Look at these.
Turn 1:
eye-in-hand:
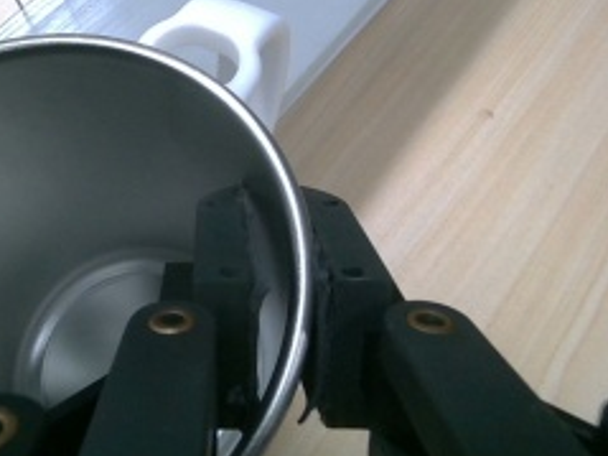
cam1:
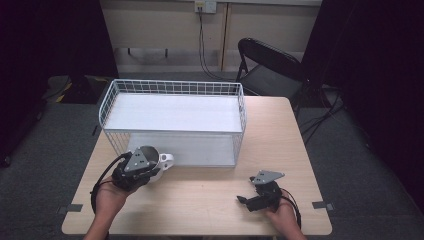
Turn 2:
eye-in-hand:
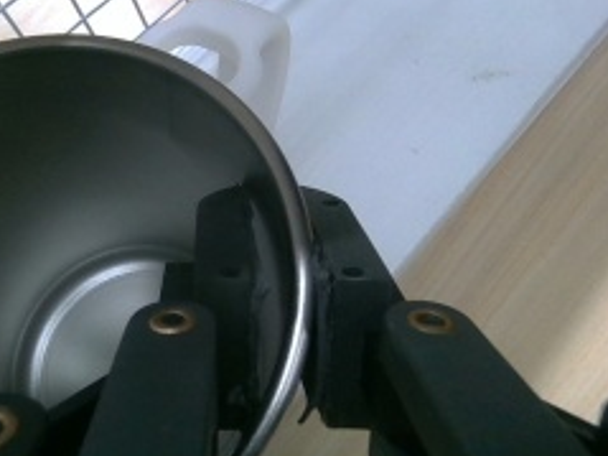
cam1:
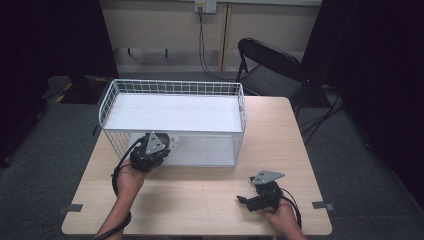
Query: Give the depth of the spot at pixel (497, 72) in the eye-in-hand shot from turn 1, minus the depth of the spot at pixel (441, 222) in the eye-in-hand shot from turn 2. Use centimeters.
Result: 4.8
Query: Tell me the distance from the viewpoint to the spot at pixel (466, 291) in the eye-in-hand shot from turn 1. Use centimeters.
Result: 21.1
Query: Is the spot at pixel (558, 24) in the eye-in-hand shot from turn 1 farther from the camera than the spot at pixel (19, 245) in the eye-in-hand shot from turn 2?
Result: Yes.
